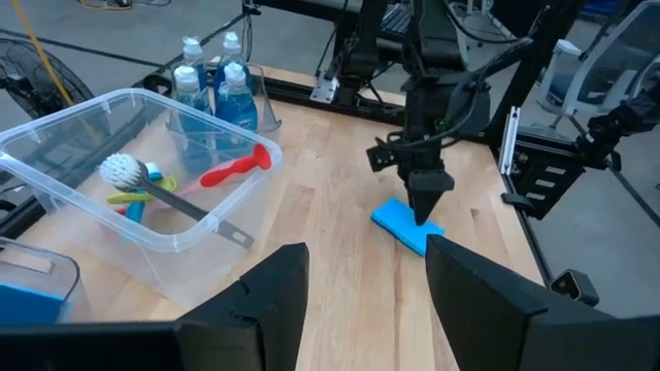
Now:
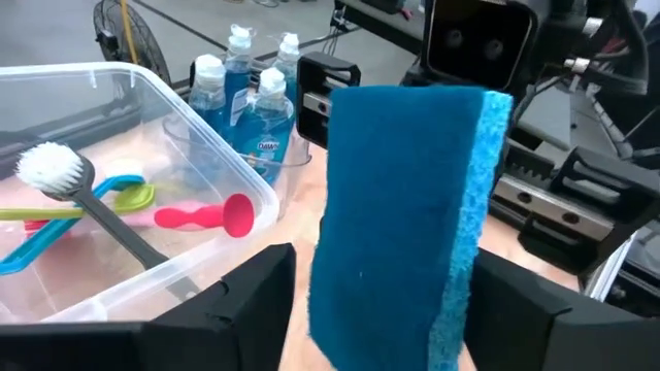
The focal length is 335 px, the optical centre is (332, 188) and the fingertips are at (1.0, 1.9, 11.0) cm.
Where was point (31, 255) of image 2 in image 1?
[136, 222]
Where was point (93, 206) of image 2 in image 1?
[154, 190]
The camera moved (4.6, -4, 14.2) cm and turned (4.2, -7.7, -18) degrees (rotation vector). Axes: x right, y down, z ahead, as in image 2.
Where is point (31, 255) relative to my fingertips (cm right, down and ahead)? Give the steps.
Same point in image 1: (136, 222)
Lens distortion: small
With the camera's turn undone = (136, 222) rotated by (-4.2, 7.7, 18) degrees = (187, 192)
Disparity in x = 187 - 31 = 156 px
Pixels from centre = 187 - 332 = -145 px
Depth = (focal length · move right - pixels from centre · move ahead) / disparity = (335 · 4.6 - (-145) · 14.2) / 156 = (1541 - (-2059)) / 156 = 3600 / 156 = 23.1 cm
Right of the camera ≈ -21.1 cm
Down from the camera ≈ 4.7 cm
Offset = (right, down, depth) - fingertips = (-21.1, 4.7, 23.1) - (1.0, 1.9, 11.0) = (-22.1, 2.8, 12.1) cm
Between the fingers? no
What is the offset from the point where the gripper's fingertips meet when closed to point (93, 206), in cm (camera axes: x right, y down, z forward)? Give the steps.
Same point in image 1: (154, 190)
Lens distortion: small
With the camera's turn undone = (154, 190) rotated by (-4.2, 7.7, 18) degrees = (212, 168)
Disparity in x = 212 - 93 = 119 px
Pixels from centre = 212 - 332 = -120 px
Depth = (focal length · move right - pixels from centre · move ahead) / disparity = (335 · 4.6 - (-120) · 14.2) / 119 = (1541 - (-1704)) / 119 = 3245 / 119 = 27.3 cm
Right of the camera ≈ -19.8 cm
Down from the camera ≈ 1.5 cm
Offset = (right, down, depth) - fingertips = (-19.8, 1.5, 27.3) - (1.0, 1.9, 11.0) = (-20.8, -0.4, 16.3) cm
Between the fingers? no
